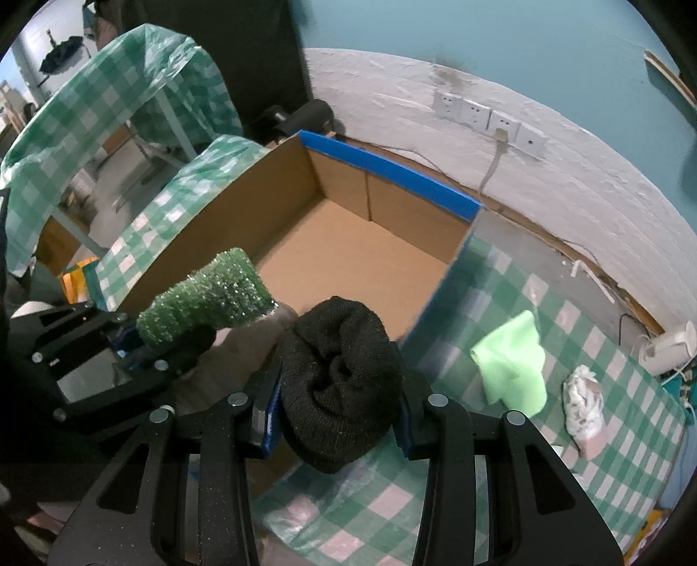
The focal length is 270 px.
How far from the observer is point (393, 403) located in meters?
0.080

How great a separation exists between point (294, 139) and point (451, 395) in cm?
32.5

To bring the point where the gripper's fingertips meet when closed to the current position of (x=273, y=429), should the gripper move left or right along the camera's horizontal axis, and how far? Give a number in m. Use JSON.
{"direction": "left", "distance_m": 0.021}

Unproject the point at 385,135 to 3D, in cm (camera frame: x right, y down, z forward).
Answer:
(17.0, -52.2, 85.0)

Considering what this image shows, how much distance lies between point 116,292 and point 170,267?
238mm

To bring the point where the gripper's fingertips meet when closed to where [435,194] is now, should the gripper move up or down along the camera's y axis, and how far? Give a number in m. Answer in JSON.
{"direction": "up", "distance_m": 0.114}

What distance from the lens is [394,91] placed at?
0.673m

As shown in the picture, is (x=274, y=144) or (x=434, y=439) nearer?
(x=434, y=439)

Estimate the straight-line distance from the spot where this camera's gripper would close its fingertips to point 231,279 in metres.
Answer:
0.076

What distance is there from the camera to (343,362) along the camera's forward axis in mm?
90

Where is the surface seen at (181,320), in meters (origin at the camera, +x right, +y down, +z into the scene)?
(-0.089, 0.022, 0.134)

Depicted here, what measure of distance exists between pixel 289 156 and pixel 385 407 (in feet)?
0.976

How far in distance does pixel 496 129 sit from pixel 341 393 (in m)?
0.782

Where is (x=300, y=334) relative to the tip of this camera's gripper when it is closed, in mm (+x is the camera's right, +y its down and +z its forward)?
(-15, -17, -31)

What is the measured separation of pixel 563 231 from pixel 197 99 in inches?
42.50

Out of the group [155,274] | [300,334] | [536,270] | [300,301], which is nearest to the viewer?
[300,334]

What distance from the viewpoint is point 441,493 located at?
0.041 m

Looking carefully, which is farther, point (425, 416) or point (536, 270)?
point (536, 270)

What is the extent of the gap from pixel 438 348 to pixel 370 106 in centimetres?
85.1

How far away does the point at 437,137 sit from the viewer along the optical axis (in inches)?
28.43

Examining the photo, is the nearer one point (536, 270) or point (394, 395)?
point (394, 395)

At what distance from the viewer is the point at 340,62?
0.675 metres

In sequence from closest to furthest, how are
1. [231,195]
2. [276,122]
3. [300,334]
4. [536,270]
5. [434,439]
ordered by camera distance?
[434,439] → [300,334] → [231,195] → [536,270] → [276,122]

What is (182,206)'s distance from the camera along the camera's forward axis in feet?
1.400

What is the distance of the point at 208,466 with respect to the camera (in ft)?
0.155

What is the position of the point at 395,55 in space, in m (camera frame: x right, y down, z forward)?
(0.167, -0.651, 0.556)

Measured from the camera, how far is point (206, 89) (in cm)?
42.1
